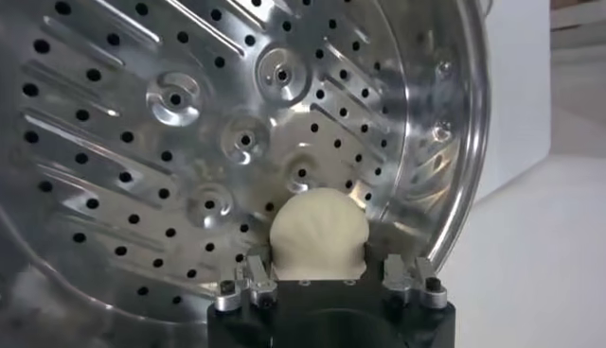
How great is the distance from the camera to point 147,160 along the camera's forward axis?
0.640ft

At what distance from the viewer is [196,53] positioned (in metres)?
0.190

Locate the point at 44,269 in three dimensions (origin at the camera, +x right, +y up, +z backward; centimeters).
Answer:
(-15.7, -5.4, -18.5)

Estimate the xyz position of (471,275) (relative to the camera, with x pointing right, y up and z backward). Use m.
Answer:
(0.236, -0.137, -0.441)

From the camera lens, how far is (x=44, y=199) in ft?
0.586

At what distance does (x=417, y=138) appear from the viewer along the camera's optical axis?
10.22 inches

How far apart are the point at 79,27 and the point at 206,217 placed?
0.430 ft

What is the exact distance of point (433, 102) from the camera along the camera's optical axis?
237 millimetres

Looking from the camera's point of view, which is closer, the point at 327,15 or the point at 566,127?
the point at 327,15

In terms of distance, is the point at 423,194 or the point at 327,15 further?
the point at 423,194

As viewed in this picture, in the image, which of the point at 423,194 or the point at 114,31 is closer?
the point at 114,31

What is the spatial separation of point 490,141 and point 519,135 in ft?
0.248

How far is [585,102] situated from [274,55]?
920 mm

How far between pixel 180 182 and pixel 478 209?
0.523 m

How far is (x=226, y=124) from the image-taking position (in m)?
0.209

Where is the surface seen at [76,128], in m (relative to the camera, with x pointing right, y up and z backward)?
(-0.130, 0.029, -0.175)

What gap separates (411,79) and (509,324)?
0.320 metres

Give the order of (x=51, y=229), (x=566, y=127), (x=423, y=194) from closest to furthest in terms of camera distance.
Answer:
(x=51, y=229) < (x=423, y=194) < (x=566, y=127)

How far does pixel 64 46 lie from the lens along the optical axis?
16.3cm

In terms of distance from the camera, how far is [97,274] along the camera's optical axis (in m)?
0.200

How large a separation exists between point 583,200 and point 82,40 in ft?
2.191

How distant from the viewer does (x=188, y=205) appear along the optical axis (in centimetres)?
21.3

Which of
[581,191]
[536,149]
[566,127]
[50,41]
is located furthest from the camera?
[566,127]
